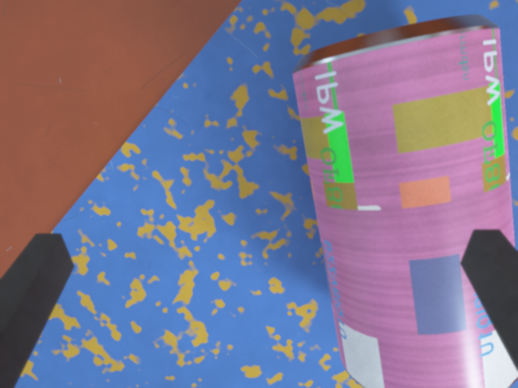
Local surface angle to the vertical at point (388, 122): 75 degrees
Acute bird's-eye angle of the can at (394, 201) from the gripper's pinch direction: 80 degrees
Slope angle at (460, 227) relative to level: 14 degrees
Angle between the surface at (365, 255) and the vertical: 54 degrees
